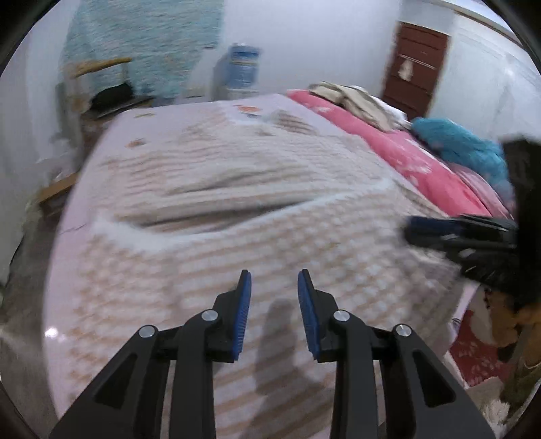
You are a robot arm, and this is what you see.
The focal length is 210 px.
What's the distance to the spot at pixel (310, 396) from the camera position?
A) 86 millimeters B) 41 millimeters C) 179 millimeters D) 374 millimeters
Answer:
A
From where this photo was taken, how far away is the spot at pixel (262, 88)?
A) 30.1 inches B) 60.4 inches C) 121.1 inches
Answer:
B
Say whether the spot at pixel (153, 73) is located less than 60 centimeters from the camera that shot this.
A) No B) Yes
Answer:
A
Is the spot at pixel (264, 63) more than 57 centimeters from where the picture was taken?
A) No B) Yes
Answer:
B
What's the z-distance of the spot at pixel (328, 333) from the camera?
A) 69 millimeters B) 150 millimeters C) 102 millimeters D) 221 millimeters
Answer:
A
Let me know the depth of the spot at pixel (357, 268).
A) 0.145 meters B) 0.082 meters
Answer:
A
